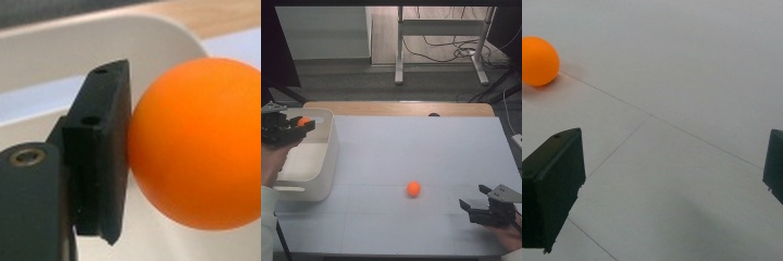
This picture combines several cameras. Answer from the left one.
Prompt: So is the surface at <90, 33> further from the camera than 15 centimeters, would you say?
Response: Yes.

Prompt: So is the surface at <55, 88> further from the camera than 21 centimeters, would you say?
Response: Yes.

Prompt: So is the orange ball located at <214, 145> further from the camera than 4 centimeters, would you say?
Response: Yes.

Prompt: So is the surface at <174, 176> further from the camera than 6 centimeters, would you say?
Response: Yes.

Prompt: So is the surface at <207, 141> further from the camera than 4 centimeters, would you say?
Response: Yes.

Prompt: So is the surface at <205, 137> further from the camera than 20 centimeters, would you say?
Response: No.

